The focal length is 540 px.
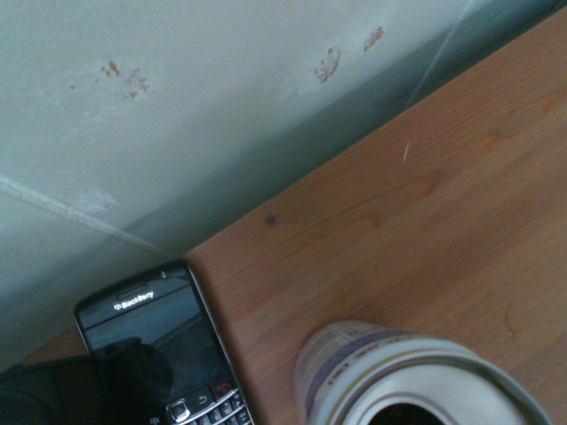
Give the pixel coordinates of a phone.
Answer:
(164, 350)

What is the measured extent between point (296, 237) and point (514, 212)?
10.6cm

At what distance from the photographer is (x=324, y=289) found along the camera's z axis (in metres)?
0.252

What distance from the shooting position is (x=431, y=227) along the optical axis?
10.17 inches

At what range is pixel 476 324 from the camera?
249 mm

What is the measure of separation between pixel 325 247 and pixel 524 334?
0.099 metres

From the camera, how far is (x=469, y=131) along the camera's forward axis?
26.8 cm

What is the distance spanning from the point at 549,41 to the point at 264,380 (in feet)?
0.733

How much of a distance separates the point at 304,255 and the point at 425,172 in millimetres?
72

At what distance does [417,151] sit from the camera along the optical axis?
0.871ft

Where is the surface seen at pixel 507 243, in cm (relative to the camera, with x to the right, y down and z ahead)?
(10.6, 1.7, 25.7)

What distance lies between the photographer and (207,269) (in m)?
0.252

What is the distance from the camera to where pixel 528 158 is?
0.266 m

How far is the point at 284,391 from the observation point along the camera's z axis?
0.242m

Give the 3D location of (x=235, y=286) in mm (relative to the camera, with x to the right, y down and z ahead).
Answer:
(-23, 37, 251)
